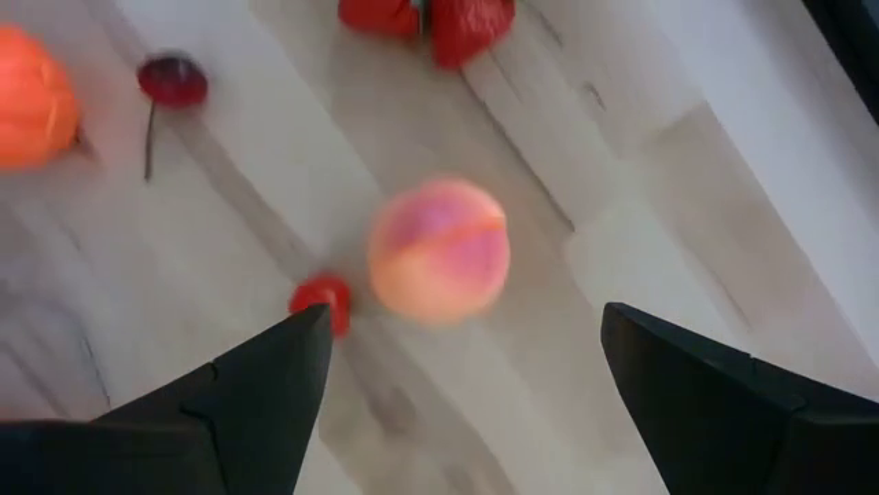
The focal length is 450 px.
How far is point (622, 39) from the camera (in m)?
0.18
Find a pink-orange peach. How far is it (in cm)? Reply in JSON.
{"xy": [437, 239], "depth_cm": 14.4}
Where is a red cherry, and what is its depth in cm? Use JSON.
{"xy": [324, 289], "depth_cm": 17.7}
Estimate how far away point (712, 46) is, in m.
0.18
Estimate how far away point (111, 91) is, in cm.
18.5
